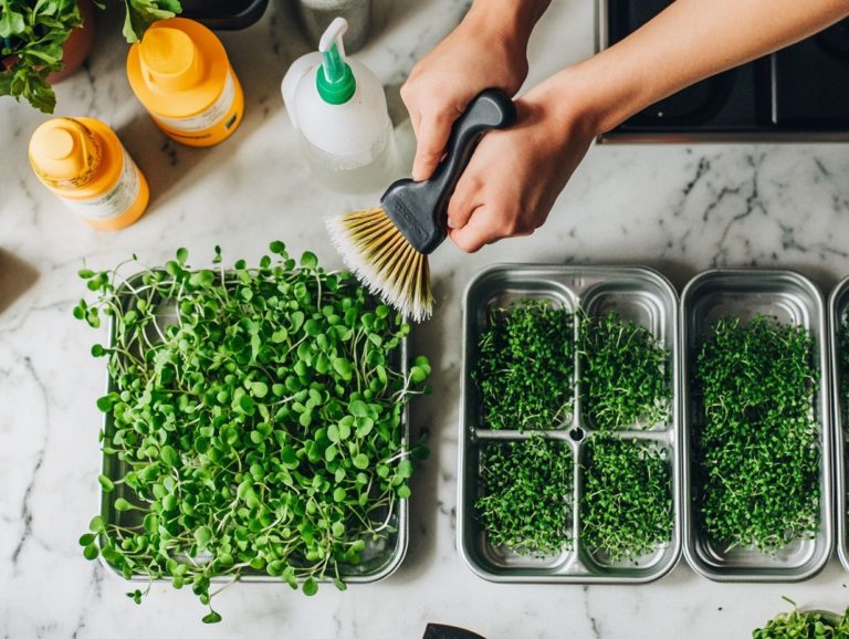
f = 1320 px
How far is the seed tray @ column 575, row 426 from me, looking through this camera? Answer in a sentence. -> In this image, the depth of the seed tray @ column 575, row 426 is roughly 46.4 in.
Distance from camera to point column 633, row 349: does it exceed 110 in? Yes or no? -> no
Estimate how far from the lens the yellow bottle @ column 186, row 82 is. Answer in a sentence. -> The distance between the camera and the yellow bottle @ column 186, row 82 comes out to 43.2 in.
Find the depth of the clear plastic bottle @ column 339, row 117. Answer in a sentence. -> The clear plastic bottle @ column 339, row 117 has a depth from the camera of 42.1 in.
